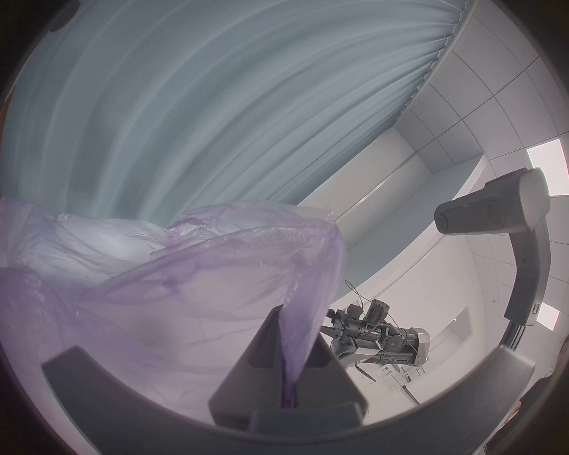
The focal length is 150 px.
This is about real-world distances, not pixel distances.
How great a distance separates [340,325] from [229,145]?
2.420 feet

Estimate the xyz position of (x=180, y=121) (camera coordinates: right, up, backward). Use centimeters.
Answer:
(-33.4, 34.0, -37.0)

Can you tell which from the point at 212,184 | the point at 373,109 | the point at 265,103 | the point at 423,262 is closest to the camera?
the point at 265,103

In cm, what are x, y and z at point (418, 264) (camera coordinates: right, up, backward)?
(209.2, -57.7, -187.8)

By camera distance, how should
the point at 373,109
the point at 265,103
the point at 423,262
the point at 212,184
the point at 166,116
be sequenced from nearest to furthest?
the point at 166,116
the point at 265,103
the point at 212,184
the point at 373,109
the point at 423,262

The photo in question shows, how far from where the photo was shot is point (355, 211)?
7.112 ft

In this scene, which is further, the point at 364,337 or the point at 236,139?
the point at 236,139

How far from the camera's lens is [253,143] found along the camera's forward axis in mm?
619

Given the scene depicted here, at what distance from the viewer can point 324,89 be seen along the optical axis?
541mm

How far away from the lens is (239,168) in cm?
72.0

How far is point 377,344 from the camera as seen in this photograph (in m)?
0.350

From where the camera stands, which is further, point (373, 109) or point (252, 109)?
point (373, 109)

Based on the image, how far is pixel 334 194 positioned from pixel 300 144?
4.812 ft

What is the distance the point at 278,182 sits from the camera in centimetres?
116.6

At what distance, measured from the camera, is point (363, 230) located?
217.5cm

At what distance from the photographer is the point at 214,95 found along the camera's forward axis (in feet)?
1.177

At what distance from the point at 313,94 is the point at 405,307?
3040 millimetres

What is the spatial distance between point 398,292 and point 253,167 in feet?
8.808

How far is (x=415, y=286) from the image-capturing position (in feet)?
6.262

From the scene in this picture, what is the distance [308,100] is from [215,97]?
0.412 m

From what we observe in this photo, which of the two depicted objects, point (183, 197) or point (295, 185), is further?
point (295, 185)

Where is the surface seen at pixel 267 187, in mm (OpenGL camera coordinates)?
(-129, 302, -1123)
